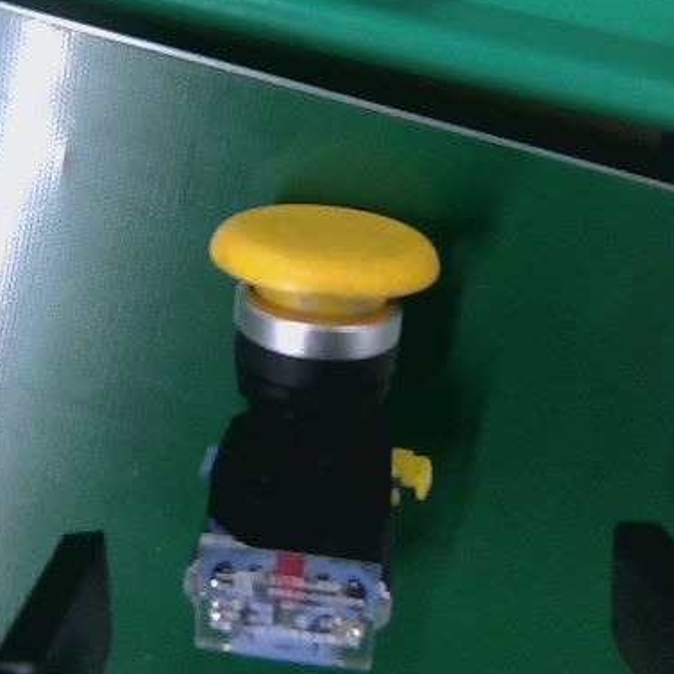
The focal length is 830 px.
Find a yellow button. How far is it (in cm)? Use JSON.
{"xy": [315, 260], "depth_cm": 13.1}
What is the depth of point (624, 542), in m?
0.140
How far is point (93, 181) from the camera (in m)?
0.162
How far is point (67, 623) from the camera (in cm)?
12.0
